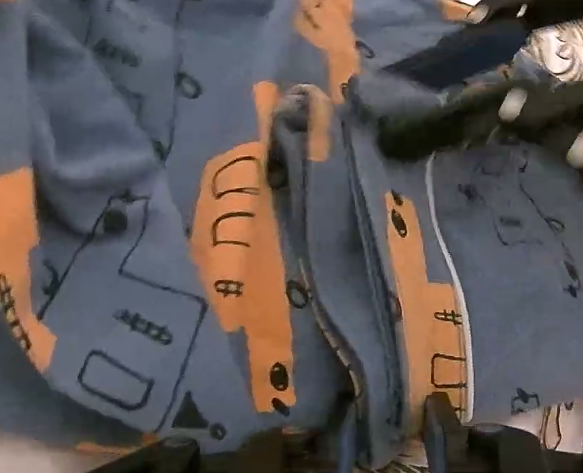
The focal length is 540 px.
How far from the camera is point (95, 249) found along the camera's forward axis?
0.425 feet

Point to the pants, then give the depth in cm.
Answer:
(132, 228), 13.5 cm

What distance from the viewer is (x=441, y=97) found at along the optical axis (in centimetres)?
18.6

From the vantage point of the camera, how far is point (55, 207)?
0.401 ft

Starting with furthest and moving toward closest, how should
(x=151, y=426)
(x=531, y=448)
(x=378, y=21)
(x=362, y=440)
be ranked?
(x=378, y=21) > (x=362, y=440) > (x=151, y=426) > (x=531, y=448)

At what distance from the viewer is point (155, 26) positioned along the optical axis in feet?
0.537

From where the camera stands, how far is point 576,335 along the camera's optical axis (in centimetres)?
19.1

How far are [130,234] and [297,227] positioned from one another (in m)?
0.055

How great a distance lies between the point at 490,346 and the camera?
17.5 centimetres

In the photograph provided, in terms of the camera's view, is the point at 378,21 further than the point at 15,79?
Yes

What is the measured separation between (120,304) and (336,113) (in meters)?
0.098

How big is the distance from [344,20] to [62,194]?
0.149 meters

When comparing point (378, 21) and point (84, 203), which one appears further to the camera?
point (378, 21)

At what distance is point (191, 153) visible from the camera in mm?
166

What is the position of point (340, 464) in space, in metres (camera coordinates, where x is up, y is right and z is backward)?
(-0.045, 0.009, -0.099)

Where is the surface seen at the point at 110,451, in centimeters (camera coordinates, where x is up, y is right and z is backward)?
(-5.4, -4.9, -12.6)

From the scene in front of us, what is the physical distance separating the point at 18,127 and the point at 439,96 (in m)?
0.142

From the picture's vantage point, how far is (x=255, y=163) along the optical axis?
0.157 metres
